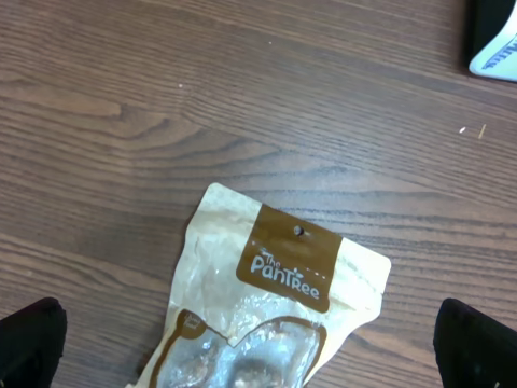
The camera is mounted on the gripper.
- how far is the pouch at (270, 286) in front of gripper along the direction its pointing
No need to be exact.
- 12cm.
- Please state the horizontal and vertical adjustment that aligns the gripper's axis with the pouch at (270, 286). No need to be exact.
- The gripper should go 2cm to the right and 9cm down.
